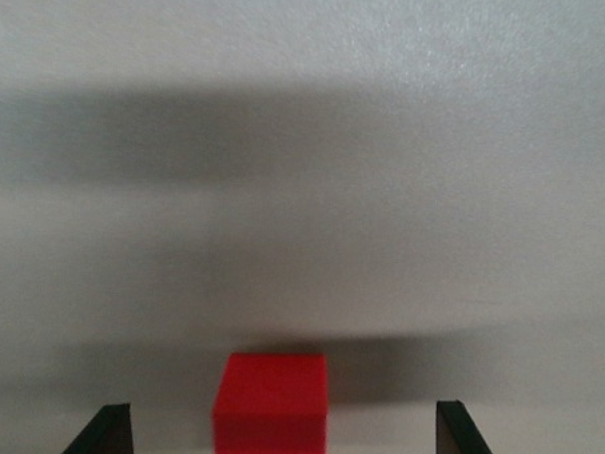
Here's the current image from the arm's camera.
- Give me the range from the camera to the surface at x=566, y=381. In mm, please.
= 184
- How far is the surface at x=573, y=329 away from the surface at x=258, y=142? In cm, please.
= 12.7
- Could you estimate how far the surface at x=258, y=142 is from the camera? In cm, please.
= 16.3
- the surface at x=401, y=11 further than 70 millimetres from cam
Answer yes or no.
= yes
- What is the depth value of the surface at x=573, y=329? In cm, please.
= 17.8
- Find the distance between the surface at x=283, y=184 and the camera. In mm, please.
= 167
